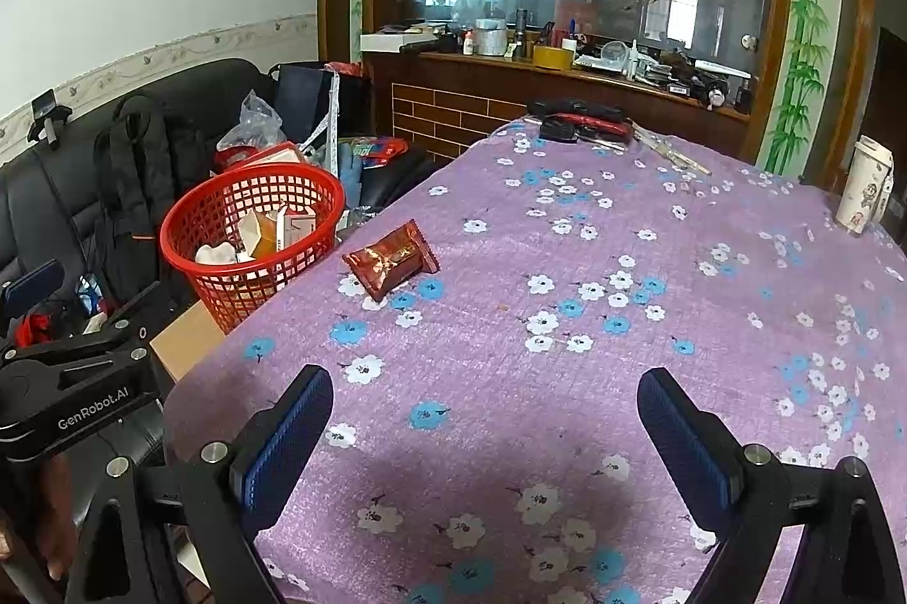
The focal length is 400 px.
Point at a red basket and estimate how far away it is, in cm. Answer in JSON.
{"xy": [205, 217], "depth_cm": 38.0}
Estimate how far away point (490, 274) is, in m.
0.347
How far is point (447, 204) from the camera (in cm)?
43.8
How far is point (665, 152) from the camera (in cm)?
67.6
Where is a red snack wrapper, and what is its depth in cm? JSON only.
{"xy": [383, 265], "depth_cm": 31.1}
